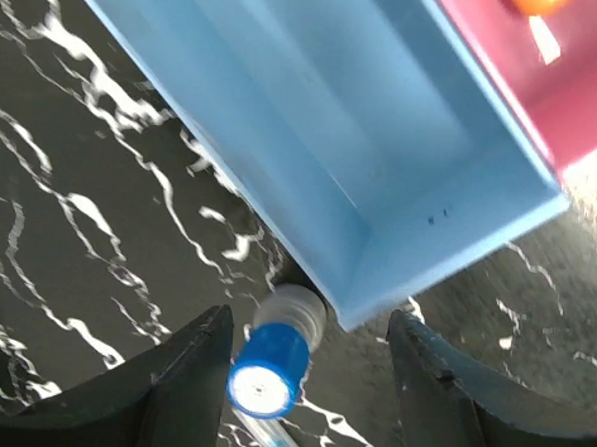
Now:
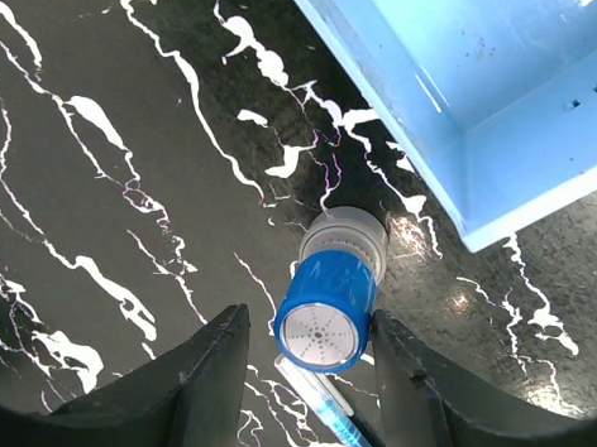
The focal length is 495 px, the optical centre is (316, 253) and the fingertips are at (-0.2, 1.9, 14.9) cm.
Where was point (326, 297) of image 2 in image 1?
[265, 362]
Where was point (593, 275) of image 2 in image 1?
[482, 338]
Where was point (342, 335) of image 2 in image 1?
[276, 390]
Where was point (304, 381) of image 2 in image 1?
[257, 425]
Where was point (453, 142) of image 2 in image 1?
[353, 245]
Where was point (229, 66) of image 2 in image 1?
[193, 176]
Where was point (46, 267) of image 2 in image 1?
[43, 327]
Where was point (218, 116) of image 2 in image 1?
[185, 212]
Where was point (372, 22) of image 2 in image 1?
[291, 157]
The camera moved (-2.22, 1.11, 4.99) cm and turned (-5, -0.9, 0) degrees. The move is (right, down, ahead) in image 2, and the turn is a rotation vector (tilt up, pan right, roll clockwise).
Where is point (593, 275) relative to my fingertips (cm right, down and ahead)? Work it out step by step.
Same point in image 1: (482, 338)
Lens distortion: small
Corrected for the turn = (482, 338) rotated by (5, 0.9, 0) degrees = (489, 294)
Disparity in x = 489 − 593 = -104 px
Pixels from centre = 489 − 316 = 173 px
Depth = (focal length × move right − pixels from centre × move ahead) ÷ disparity = (495 × (-2.22) − 173 × 4.99) ÷ (-104) = (-1098.9 − 863.27) ÷ (-104) = -1962.17 ÷ (-104) = 18.9 cm
Right of the camera = (x − centre x) × depth ÷ focal length = (593 − 316) × 18.9 ÷ 495 = 10.6 cm
Down from the camera = (y − centre y) × depth ÷ focal length = (275 − 253) × 18.9 ÷ 495 = 0.8 cm
From the fingertips = (right, down, depth) − fingertips = (10.6, 0.8, 18.9) − (-0.2, 1.9, 14.9) = (10.8, -1.1, 4.0) cm
Is that point where the fingertips would close? no
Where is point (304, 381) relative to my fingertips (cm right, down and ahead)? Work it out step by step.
Same point in image 1: (257, 425)
Lens distortion: small
Corrected for the turn = (257, 425) rotated by (5, 0.9, 0) degrees = (266, 378)
Disparity in x = 266 − 304 = -38 px
Pixels from centre = 266 − 316 = -50 px
Depth = (focal length × move right − pixels from centre × move ahead) ÷ disparity = (495 × (-2.22) − (-50) × 4.99) ÷ (-38) = (-1098.9 − (-249.5)) ÷ (-38) = -849.4 ÷ (-38) = 22.4 cm
Right of the camera = (x − centre x) × depth ÷ focal length = (304 − 316) × 22.4 ÷ 495 = -0.5 cm
Down from the camera = (y − centre y) × depth ÷ focal length = (381 − 253) × 22.4 ÷ 495 = 5.8 cm
From the fingertips = (right, down, depth) − fingertips = (-0.5, 5.8, 22.4) − (-0.2, 1.9, 14.9) = (-0.3, 3.9, 7.5) cm
Is that point where the fingertips would close? no
